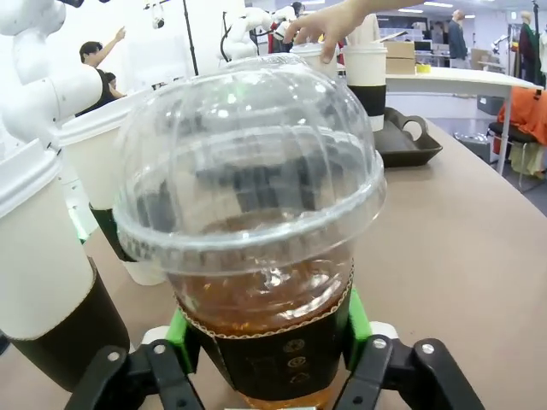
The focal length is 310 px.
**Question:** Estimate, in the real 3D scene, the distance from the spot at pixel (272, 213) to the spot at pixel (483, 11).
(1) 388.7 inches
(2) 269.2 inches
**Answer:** 2

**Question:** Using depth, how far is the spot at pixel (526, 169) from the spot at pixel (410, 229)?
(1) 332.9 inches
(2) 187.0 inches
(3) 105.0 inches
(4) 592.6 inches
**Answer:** 3

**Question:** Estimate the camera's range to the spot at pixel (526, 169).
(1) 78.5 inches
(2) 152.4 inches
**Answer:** 1

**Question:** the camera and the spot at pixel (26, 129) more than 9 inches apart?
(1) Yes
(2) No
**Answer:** 1

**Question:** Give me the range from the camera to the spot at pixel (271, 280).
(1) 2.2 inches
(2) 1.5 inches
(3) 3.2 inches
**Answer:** 3

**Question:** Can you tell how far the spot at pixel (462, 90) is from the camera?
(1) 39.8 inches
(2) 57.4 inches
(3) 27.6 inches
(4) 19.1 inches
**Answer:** 2

